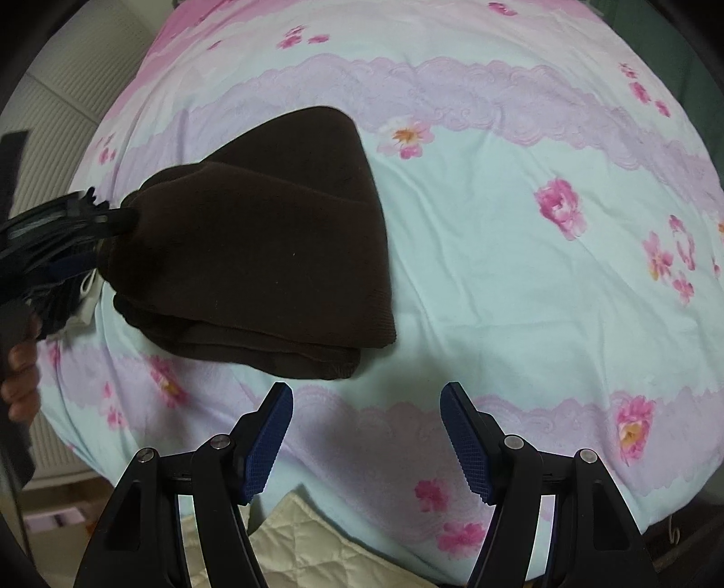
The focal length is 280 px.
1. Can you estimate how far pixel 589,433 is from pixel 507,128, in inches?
12.3 in
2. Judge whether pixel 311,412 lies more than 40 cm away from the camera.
no
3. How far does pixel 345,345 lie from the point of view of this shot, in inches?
7.4 in
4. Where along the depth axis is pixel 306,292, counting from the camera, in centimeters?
17.4 cm
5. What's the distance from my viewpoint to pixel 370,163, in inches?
9.4 in
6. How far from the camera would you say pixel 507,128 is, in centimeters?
22.4 cm
